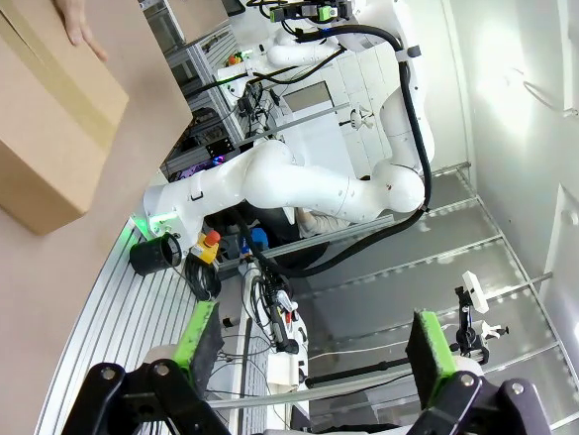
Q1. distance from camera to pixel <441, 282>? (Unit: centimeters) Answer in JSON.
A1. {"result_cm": 294.6}

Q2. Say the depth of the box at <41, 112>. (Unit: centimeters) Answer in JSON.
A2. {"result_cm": 33.7}

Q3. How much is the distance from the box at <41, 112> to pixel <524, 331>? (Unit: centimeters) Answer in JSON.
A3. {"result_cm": 320.4}

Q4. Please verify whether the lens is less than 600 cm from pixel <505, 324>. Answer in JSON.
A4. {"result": true}

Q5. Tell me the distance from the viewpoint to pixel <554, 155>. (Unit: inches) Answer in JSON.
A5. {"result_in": 77.3}

